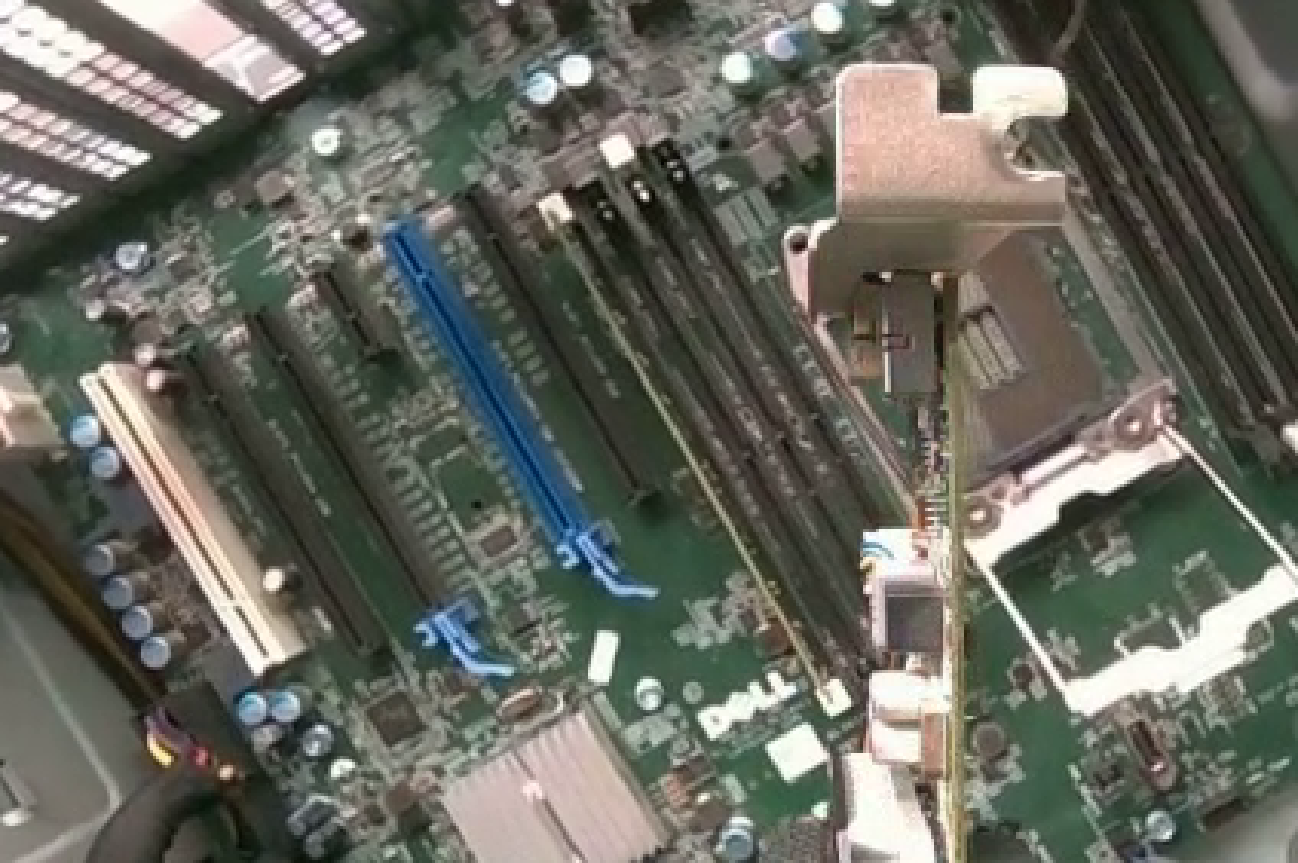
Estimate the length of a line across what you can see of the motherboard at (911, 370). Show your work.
Real size ≈ 31.0 cm
Edge pixels: (225, 700), (1288, 190)
Size in pixels = sqrt((1288 - 225)^2 + (700 - 190)^2) = 1179 px
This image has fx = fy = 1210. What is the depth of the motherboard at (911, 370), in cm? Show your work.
Depth = focal length * real size / size in pixels = 1210 * 31.0 / 1179 = 31.8 cm
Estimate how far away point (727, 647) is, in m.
0.318
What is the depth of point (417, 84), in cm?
30.9
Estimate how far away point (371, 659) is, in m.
0.316
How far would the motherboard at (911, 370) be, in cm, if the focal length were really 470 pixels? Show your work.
Depth = focal length * real size / size in pixels = 470 * 31.0 / 1179 = 12.4 cm
